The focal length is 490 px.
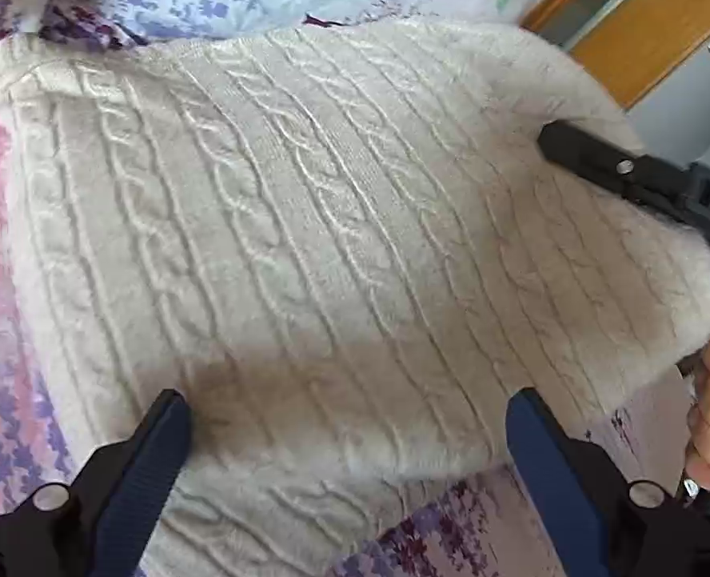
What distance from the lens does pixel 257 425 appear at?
132 millimetres

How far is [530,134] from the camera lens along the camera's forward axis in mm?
202

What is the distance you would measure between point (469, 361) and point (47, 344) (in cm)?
13.3

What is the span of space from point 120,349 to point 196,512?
0.049 meters

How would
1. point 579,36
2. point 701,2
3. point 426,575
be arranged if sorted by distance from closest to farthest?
point 426,575 < point 701,2 < point 579,36

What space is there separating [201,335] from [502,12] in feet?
1.151

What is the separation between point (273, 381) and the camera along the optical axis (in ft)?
0.455

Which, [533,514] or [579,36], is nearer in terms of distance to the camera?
[533,514]

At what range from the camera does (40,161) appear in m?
0.140

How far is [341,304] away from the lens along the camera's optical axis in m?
0.156

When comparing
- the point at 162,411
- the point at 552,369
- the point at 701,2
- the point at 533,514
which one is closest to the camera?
the point at 162,411

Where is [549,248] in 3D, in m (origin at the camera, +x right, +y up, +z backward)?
(0.075, 0.015, -0.179)

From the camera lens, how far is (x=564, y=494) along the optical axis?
80 millimetres

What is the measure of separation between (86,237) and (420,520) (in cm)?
18.0

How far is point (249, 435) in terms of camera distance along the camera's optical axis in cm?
12.9

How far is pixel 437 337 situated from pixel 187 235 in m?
0.088

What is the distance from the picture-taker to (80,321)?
122 mm

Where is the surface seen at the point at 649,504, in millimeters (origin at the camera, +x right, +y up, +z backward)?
(51, -38, -69)

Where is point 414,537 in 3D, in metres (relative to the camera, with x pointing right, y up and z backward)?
(0.027, -0.111, -0.199)

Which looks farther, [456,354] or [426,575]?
[426,575]

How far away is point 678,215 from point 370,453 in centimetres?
14.5

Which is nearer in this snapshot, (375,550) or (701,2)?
(375,550)

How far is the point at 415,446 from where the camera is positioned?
0.141 metres
